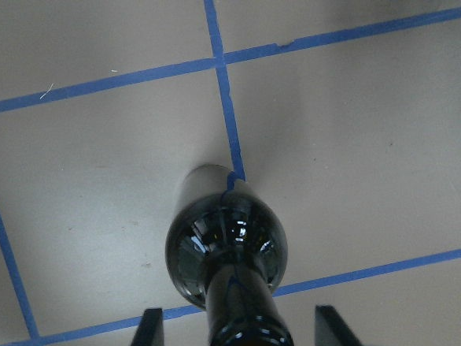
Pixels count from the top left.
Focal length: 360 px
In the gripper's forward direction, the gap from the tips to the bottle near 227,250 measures 2.4 cm.
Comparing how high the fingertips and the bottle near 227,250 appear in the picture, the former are lower.
